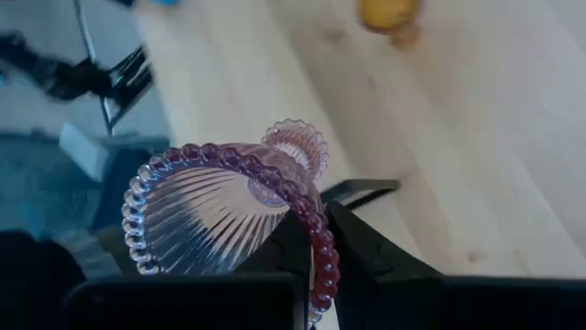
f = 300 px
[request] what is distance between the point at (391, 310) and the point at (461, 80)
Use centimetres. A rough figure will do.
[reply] About 37 centimetres
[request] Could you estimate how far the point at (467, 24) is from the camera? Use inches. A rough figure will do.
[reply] About 14 inches
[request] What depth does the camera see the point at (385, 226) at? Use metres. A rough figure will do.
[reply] About 0.39 metres
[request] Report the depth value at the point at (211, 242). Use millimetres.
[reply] About 120 millimetres
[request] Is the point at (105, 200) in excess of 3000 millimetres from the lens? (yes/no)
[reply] No
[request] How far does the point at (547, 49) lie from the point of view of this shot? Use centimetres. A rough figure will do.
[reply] About 31 centimetres
